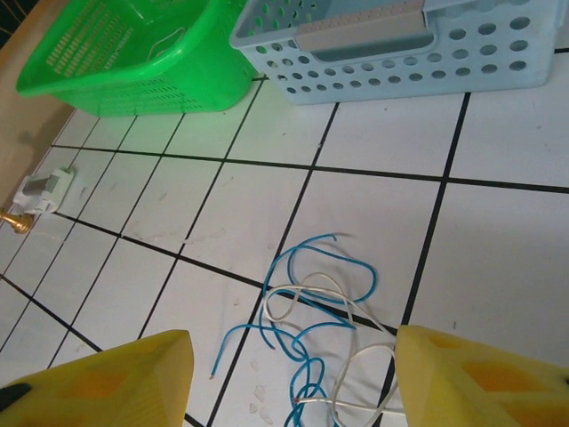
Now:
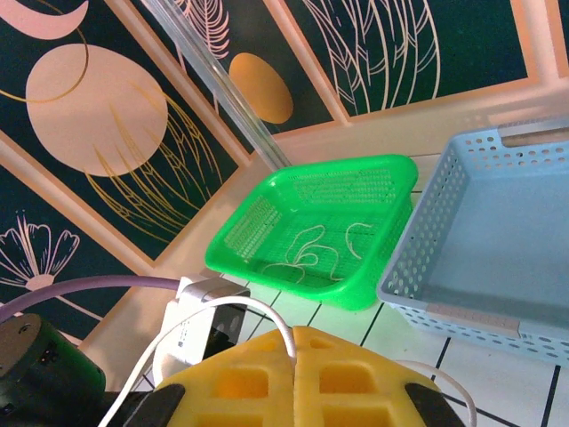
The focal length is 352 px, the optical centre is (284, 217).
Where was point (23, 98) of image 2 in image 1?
out of view
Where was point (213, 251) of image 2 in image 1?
[32, 75]
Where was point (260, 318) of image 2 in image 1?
[112, 155]
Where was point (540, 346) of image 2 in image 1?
[449, 57]
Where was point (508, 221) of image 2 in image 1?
out of view
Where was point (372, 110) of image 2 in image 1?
out of view
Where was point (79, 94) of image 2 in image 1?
out of view
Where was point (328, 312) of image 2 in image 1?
[191, 123]
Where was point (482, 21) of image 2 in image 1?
out of view
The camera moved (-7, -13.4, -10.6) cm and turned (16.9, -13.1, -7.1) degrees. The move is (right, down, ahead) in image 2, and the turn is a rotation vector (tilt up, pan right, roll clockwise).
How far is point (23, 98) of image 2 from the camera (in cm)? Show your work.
Match in image 1: out of view, so can't triangulate
Estimated depth ~ 60.8 cm
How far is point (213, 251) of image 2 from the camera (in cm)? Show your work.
Match in image 1: (32, 75)
Lens distortion: small
Without the rotation = (32, 75) rotated by (-16.9, 13.1, 7.1) degrees = (161, 175)
Disparity in y = 175 - 251 = -76 px
Pixels from centre = 175 - 217 = -42 px
Depth = (focal length * move down - pixels from centre * move ahead) / disparity = (352 * (-13.4) - (-42) * (-10.6)) / (-76) = (-4716.8 - 445.2) / (-76) = -5162 / (-76) = 67.9 cm
